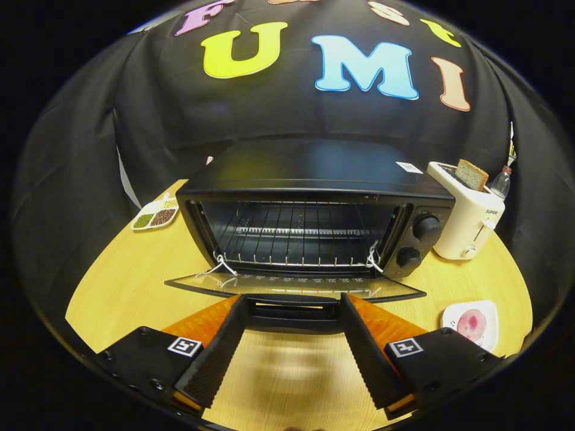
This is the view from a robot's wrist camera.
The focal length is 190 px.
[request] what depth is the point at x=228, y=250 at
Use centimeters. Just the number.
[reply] 30.0
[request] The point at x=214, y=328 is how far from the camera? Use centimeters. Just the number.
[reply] 8.5
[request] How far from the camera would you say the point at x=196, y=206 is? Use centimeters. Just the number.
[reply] 21.0
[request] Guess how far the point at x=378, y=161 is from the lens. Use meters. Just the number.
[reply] 0.245
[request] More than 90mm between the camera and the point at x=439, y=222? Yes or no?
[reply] Yes.
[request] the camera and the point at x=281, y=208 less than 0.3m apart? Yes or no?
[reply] No.
